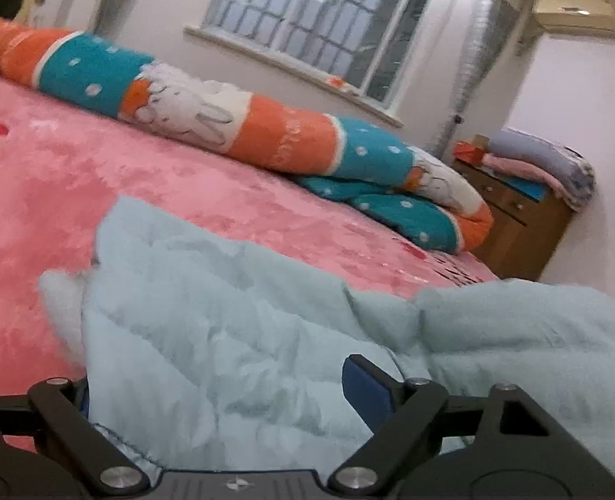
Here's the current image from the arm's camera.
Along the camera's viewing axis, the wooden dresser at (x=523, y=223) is 179 cm out.
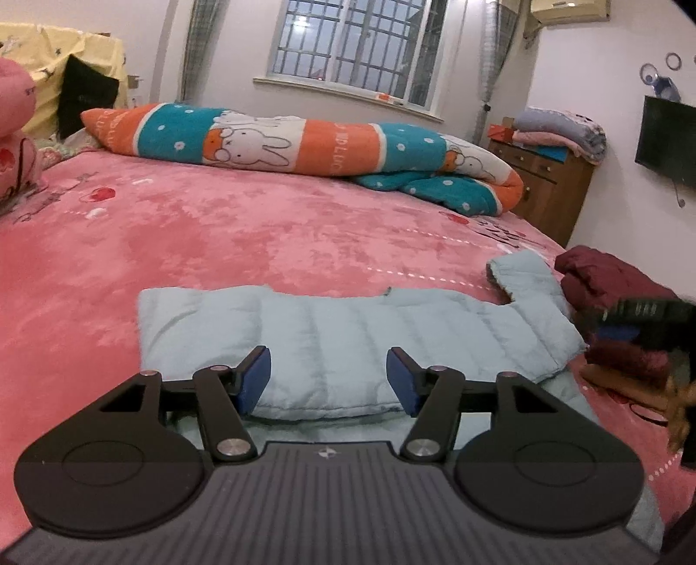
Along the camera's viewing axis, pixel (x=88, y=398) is 19 cm out.
